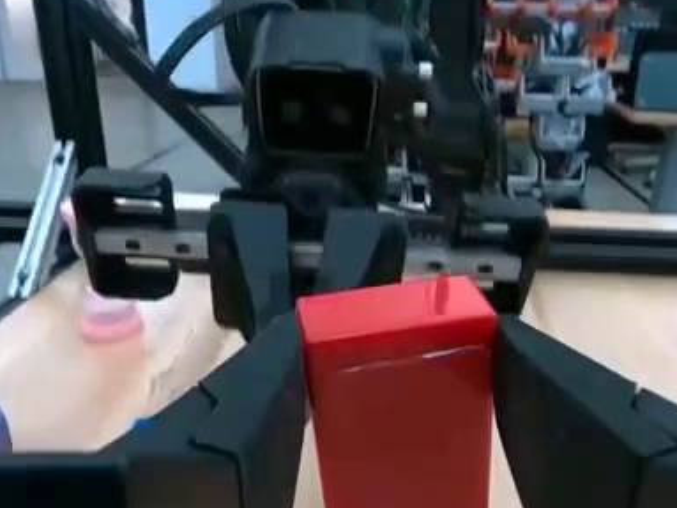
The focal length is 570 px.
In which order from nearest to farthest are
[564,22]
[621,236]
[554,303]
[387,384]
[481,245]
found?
[387,384] → [481,245] → [554,303] → [621,236] → [564,22]

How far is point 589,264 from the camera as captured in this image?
1.732 feet

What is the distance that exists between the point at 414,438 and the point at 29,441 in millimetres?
291

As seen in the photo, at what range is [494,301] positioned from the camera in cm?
24.8

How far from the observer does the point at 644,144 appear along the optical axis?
3468 mm

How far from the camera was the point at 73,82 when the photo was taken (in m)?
0.505

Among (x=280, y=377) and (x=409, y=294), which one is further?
(x=409, y=294)

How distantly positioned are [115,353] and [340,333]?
346mm

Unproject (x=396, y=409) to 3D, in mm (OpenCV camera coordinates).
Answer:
(10, 27, 102)

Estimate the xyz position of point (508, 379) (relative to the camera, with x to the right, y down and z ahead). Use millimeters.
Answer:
(27, 20, 92)

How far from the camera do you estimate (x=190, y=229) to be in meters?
0.230

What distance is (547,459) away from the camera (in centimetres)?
7.9

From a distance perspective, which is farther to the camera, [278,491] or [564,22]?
[564,22]

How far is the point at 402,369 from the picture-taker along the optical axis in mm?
99

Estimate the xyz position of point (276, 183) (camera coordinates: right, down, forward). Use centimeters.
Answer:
(-2.4, -2.8, 22.5)

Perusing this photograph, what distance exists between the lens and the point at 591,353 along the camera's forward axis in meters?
0.407

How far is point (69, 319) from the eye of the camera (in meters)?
0.443

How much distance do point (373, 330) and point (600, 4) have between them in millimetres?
2071

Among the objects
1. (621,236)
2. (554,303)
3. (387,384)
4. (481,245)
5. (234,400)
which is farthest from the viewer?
(621,236)

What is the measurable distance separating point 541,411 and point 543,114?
2.035 metres

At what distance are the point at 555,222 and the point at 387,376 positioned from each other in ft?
1.970

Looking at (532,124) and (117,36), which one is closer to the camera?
(117,36)

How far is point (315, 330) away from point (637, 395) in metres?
0.050
